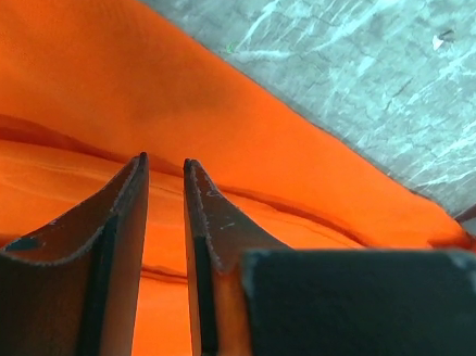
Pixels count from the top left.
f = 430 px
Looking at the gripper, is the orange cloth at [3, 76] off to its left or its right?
Left
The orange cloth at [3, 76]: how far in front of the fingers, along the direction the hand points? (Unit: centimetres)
1.9 centimetres
